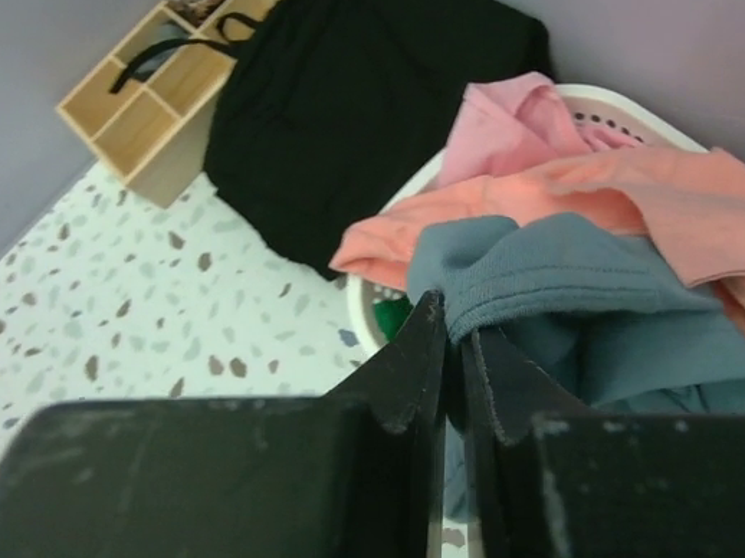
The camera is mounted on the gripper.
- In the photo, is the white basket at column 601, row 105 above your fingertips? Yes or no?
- Yes.
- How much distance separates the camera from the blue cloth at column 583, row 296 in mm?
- Approximately 119 mm.
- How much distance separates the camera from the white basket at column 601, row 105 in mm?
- Approximately 381 mm.
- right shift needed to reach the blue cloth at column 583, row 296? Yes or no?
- yes
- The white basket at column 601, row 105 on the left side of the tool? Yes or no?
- no
